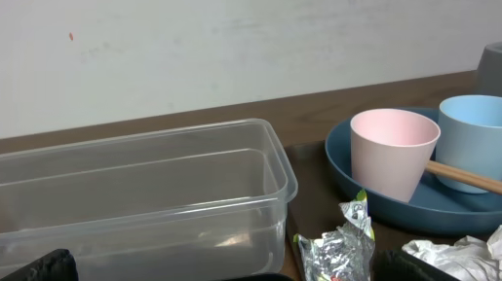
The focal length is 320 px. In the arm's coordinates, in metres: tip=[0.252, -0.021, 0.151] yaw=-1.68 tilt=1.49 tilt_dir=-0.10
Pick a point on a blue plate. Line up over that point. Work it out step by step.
Blue plate: pixel (460, 217)
Spot straight below the gripper: below the picture
Gap right in the picture ≈ 0.178 m
Gap up in the picture ≈ 0.122 m
Picture right, in the arm's axes = (cos(yaw), sin(yaw)) = (cos(-1.68), sin(-1.68)) = (-0.109, -0.994)
Picture up, in the arm's axes = (-sin(yaw), cos(yaw)) = (0.994, -0.109)
Move = gap right × picture right + gap up × picture up = 0.178 × (-0.109, -0.994) + 0.122 × (0.994, -0.109) = (0.102, -0.190) m
Goal = tip + move = (0.252, -0.021) + (0.102, -0.190) = (0.354, -0.211) m
Length of the move = √(0.102² + (-0.190)²) = 0.216 m
Lined up already (within 0.02 m)? 0.216 ≥ 0.02, so no
